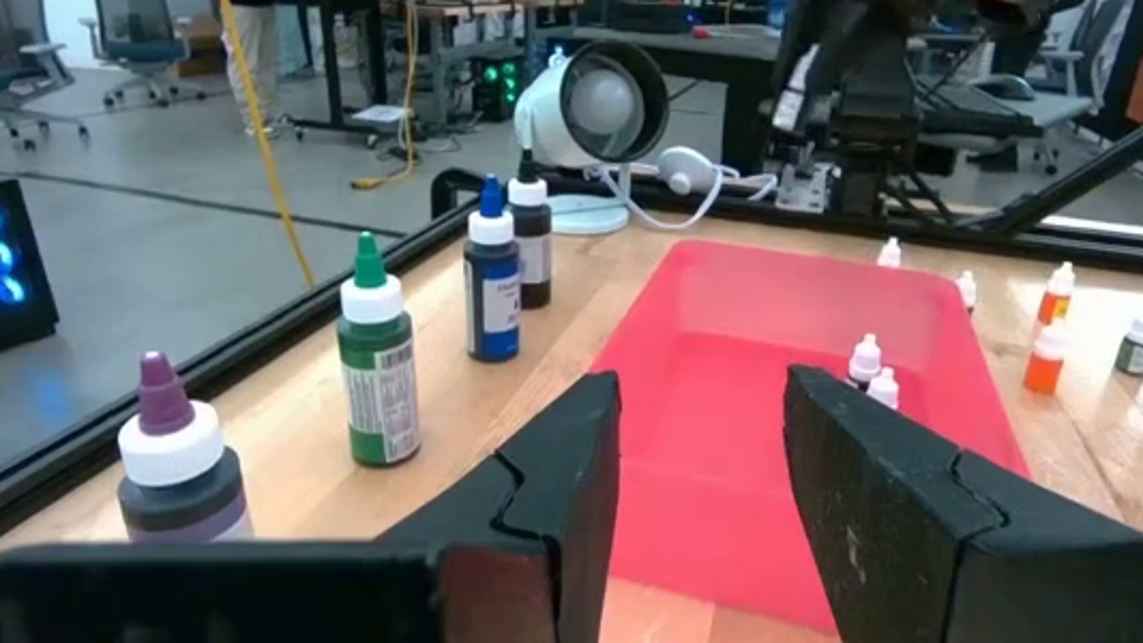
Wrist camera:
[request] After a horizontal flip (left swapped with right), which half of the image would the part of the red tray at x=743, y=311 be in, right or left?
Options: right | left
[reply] left
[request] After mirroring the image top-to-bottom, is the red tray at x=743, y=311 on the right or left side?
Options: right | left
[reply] right
